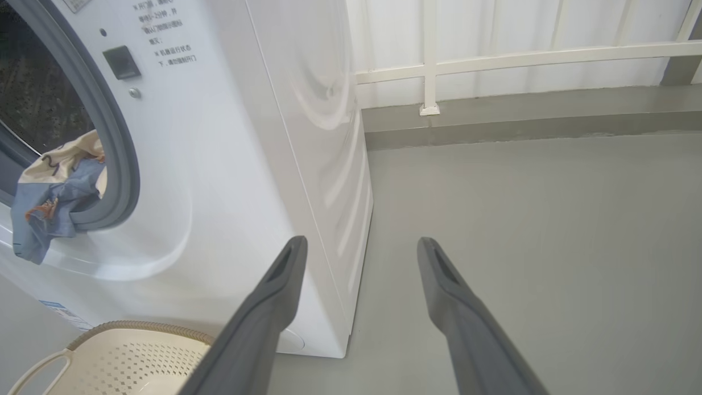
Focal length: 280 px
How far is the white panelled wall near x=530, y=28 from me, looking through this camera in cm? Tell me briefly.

About 96.9 cm.

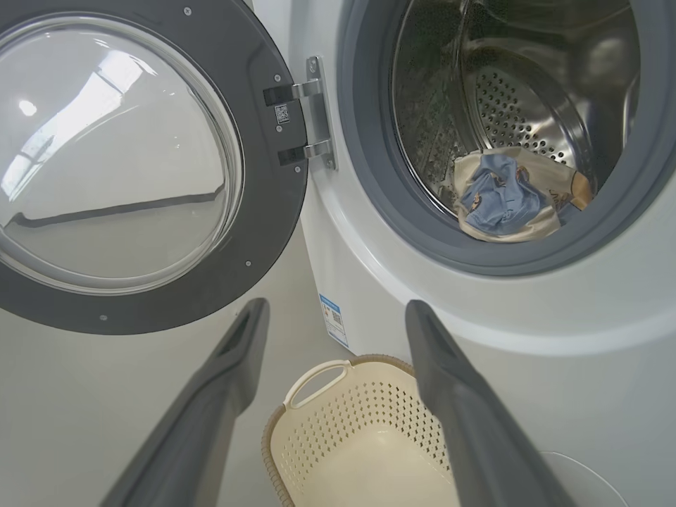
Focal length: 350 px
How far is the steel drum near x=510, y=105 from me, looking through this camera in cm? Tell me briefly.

About 64.9 cm.

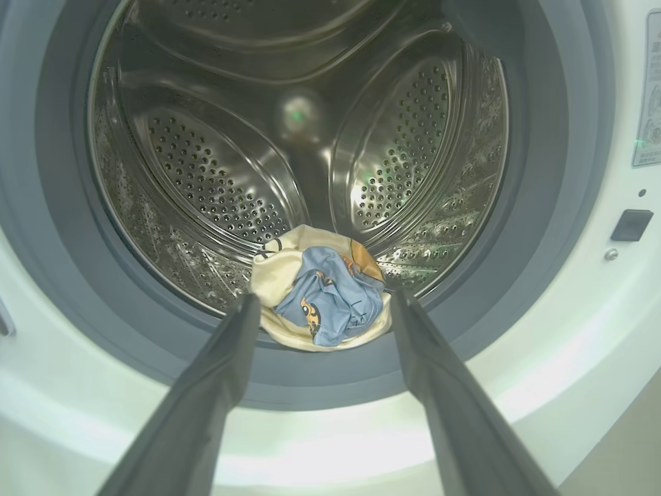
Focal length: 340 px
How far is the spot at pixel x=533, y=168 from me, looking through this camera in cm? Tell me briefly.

About 20.9 cm.

